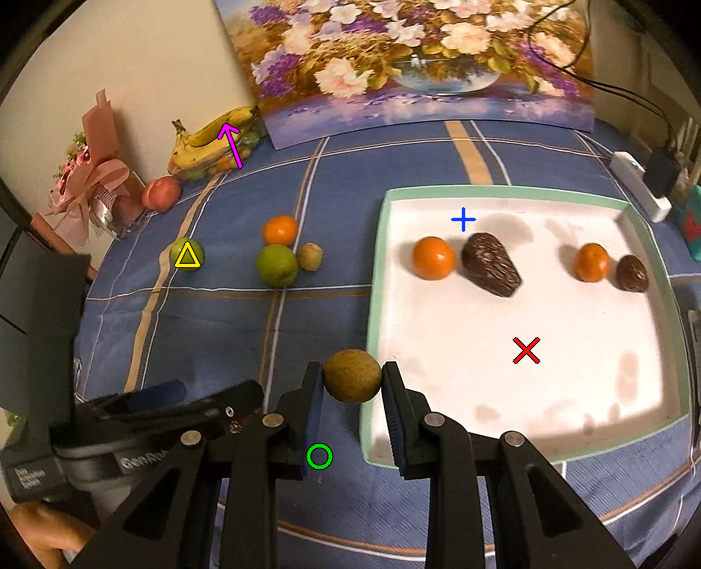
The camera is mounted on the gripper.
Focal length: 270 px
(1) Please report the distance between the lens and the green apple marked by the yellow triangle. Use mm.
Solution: It's about 288 millimeters away.
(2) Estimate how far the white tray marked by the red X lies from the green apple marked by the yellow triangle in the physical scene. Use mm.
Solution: Straight line: 367 millimeters.
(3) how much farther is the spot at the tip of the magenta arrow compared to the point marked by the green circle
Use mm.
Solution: Something like 202 millimeters.
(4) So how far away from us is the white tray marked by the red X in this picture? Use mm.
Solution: 166 millimeters.
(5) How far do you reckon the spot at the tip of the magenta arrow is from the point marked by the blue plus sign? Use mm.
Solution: It comes to 435 millimeters.
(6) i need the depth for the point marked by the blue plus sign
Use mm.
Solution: Around 234 millimeters.
